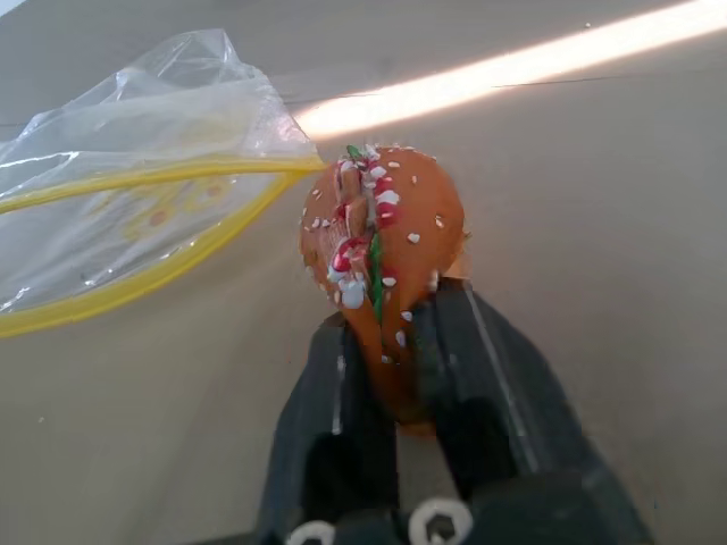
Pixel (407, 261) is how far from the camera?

8 centimeters

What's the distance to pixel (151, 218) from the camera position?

15 centimeters

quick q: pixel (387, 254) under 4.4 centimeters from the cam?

No

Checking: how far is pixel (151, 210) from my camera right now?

15 centimeters

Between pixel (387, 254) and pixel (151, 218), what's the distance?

11 centimeters

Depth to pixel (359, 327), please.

7 centimeters

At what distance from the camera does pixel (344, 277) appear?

8 centimeters

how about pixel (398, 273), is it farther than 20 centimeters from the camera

No

